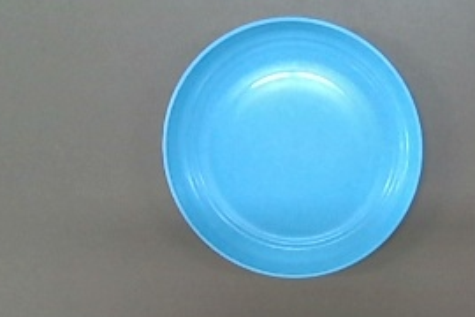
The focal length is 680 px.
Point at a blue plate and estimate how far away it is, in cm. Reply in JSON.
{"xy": [292, 147], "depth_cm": 53.6}
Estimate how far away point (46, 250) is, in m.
0.569
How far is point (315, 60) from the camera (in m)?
0.517
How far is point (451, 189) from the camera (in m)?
0.549
